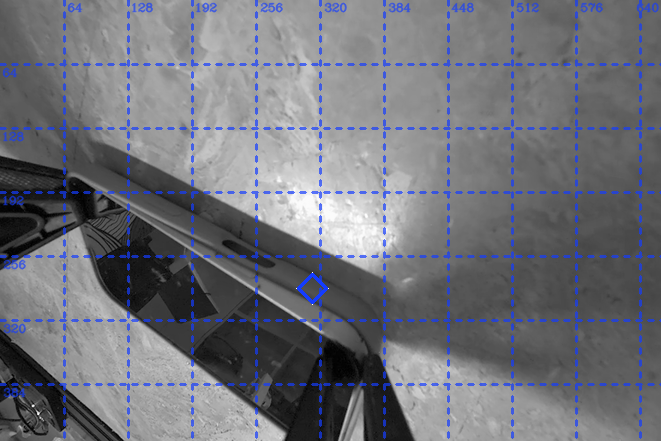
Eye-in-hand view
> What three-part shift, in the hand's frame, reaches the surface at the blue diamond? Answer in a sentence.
It's 1.0 centimetres left, 1.7 centimetres up and 1.6 centimetres forward.
